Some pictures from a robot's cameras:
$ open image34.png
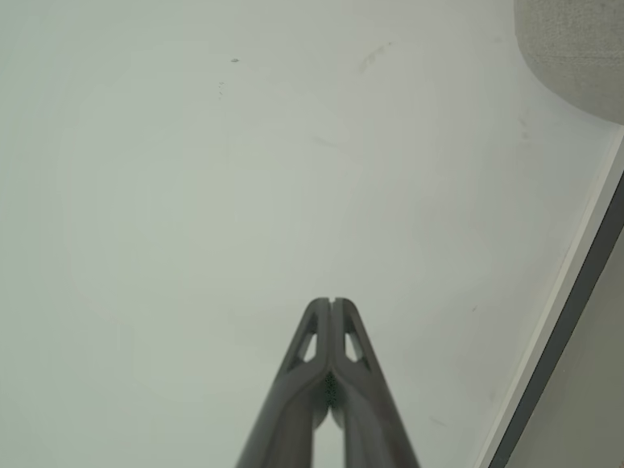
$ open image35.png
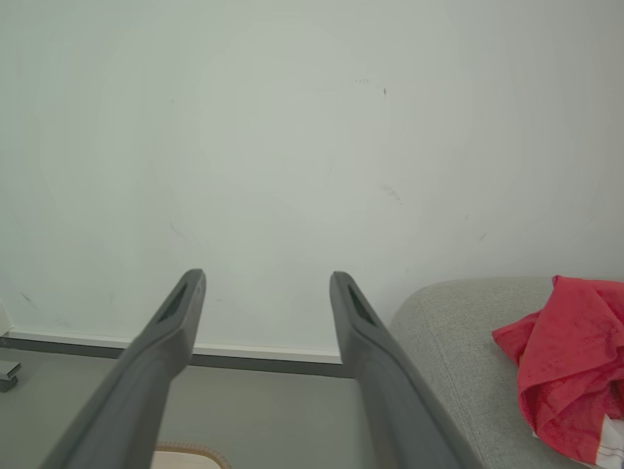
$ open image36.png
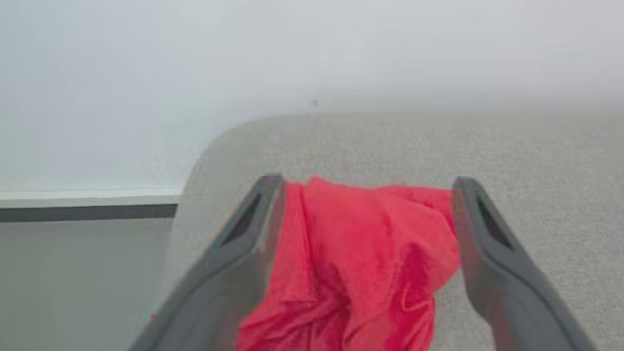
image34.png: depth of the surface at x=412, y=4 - 49.2 centimetres
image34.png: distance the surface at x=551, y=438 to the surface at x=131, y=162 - 86.3 centimetres
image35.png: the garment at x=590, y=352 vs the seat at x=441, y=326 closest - the garment
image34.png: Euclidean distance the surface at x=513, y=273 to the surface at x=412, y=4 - 41.9 centimetres
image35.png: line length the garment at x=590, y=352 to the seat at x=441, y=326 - 17.2 centimetres
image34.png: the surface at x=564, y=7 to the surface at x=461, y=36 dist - 24.2 centimetres
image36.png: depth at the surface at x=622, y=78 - 53.3 centimetres
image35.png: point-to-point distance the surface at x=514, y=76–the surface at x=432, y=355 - 43.0 centimetres
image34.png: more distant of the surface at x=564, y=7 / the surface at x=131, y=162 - the surface at x=131, y=162
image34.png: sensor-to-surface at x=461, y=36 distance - 50.4 centimetres
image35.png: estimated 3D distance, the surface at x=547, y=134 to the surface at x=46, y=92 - 88.1 centimetres
